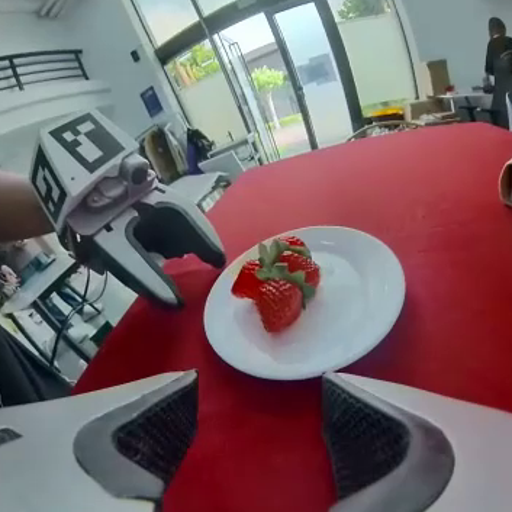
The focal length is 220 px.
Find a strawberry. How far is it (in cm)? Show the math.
Position in the image: (296, 263)
Opposite edges: (283, 252), (320, 278)
Size in pixels = sqrt((320 - 283)^2 + (278 - 252)^2) = 45 px
Physical size ≈ 3.6 cm
Depth = focal length * physical size / size in pixels = 220 * 3.6 / 45 = 17.6 cm
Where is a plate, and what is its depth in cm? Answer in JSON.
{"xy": [358, 300], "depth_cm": 14.3}
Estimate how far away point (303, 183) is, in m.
0.378
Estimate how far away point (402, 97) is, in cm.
235.8
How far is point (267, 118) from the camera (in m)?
3.118
